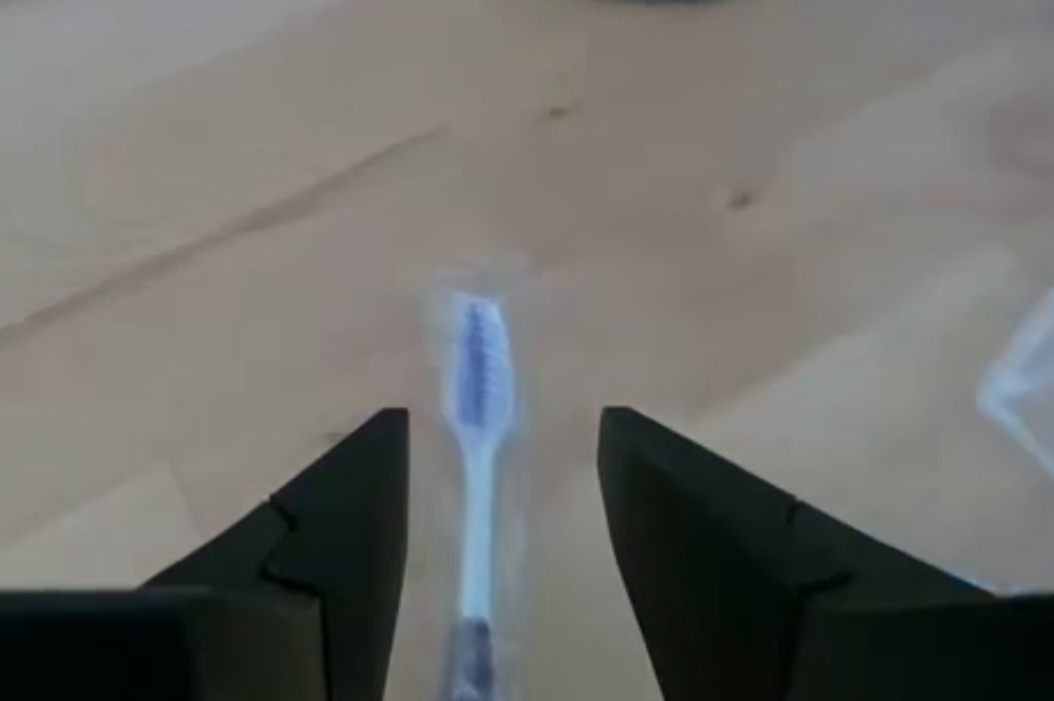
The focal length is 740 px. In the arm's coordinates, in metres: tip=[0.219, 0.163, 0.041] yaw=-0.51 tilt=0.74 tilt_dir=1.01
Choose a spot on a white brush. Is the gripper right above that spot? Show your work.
White brush: at (473, 434)
Going straight down, the gripper lands at: (471, 482)
Error right in the picture ≈ 0.000 m
Error up in the picture ≈ 0.009 m
Picture right, in the arm's axes = (cos(yaw), sin(yaw)) = (cos(-0.51), sin(-0.51)) = (0.873, -0.488)
Picture up, in the arm's axes = (-sin(yaw), cos(yaw)) = (0.488, 0.873)
Move = error right * picture right + error up * picture up = 0.000 * (0.873, -0.488) + 0.009 * (0.488, 0.873) = (0.004, 0.008) m
Target = tip + move = (0.219, 0.163) + (0.004, 0.008) = (0.223, 0.171) m
Length of the move = sqrt(0.004^2 + 0.008^2) = 0.009 m
Lined up (within 0.02 m)? 0.009 < 0.02, so yes
